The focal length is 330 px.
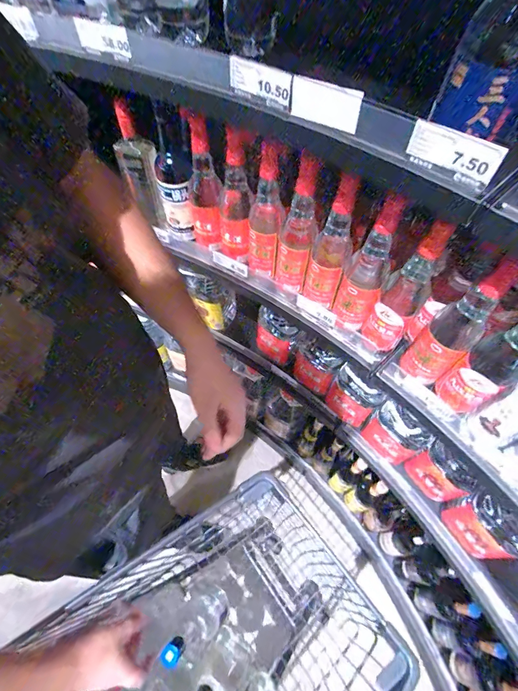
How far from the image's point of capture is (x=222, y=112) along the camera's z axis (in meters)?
0.496

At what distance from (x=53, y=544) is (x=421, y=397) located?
59.2 cm

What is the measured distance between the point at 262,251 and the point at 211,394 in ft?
1.110

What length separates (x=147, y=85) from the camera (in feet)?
1.752

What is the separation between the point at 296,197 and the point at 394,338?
0.292m

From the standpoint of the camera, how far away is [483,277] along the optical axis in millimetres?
417

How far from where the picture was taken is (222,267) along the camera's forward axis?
741 mm

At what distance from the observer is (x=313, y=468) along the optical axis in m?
1.122

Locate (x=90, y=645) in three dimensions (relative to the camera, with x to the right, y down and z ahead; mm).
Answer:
(-208, 372, 410)

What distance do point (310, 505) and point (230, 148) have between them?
3.707ft

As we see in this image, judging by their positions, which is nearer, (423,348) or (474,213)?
(474,213)

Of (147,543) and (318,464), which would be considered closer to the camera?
(147,543)

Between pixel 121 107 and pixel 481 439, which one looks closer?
pixel 481 439

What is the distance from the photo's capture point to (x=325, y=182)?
487 mm

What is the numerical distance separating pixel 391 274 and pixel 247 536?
3.152 ft

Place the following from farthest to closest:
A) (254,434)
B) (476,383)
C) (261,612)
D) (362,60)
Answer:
(254,434) > (261,612) > (476,383) > (362,60)

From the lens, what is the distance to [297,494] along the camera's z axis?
3.967ft

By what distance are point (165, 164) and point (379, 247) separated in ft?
1.420

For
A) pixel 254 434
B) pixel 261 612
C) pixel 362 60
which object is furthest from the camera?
pixel 254 434

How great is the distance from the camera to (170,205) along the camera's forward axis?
68.4cm

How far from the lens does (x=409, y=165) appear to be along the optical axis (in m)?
0.361

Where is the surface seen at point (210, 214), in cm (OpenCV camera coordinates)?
(-9.6, -26.3, 66.5)

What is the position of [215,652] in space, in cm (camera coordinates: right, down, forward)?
(-8.2, 57.7, 62.3)
